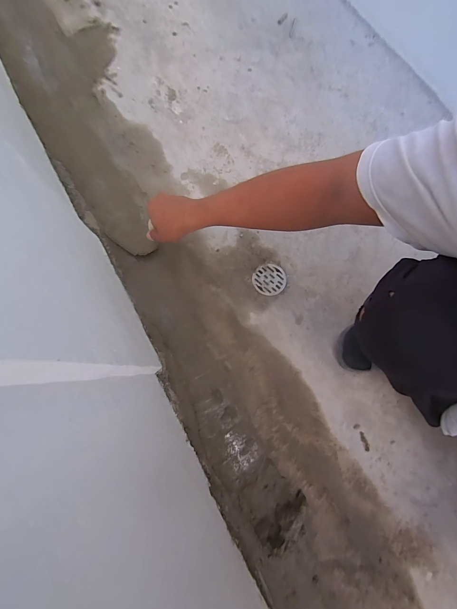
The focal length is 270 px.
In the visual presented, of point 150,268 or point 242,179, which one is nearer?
point 150,268

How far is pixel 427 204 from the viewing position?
236 millimetres

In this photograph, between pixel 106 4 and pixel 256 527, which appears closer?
pixel 256 527

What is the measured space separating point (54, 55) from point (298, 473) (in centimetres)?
117.3

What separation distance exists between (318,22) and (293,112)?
319mm

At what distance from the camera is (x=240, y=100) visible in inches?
28.14

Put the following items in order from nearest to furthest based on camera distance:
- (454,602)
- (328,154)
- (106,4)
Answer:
(454,602) < (328,154) < (106,4)

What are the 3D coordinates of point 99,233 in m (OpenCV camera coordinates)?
(-0.292, -0.160, 0.616)

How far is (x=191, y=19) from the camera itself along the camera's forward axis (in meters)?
0.776

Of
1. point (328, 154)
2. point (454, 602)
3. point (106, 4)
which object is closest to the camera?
point (454, 602)

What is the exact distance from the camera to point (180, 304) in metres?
0.587

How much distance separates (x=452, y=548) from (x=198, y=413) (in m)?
0.517

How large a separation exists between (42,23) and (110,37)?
194 mm

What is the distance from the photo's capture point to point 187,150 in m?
0.676

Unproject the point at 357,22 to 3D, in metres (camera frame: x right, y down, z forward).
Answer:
(0.363, -0.791, 0.765)

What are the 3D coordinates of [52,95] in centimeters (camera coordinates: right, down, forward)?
(-45.4, -53.9, 70.3)

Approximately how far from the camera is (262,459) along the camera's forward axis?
0.513 m

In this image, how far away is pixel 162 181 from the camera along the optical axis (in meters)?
0.657

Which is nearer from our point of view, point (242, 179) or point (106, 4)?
point (242, 179)

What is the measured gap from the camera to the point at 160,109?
2.312ft

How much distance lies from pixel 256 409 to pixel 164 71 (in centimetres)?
88.9

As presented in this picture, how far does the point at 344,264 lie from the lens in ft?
2.037

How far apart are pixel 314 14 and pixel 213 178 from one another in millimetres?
599
